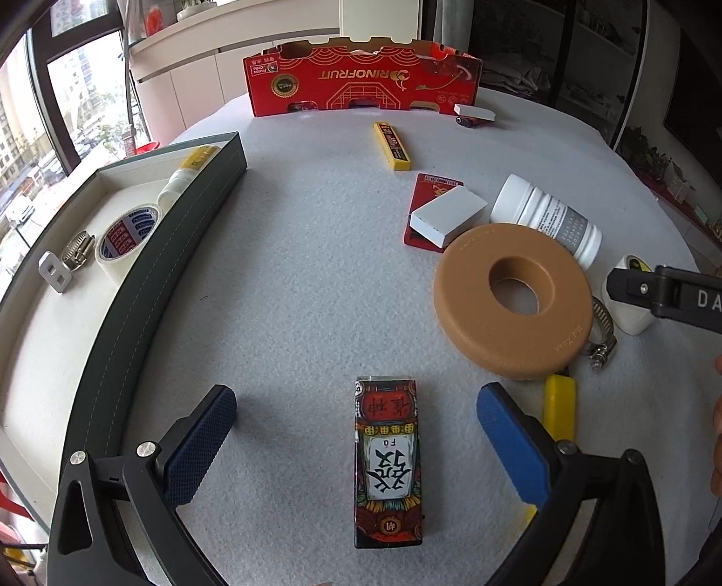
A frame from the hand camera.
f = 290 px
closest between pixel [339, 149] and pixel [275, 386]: pixel [275, 386]
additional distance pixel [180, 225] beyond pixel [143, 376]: 3 centimeters
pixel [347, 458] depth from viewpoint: 10 centimeters
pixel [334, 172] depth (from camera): 21 centimeters
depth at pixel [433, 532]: 8 centimeters
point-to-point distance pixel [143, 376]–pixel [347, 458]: 11 centimeters
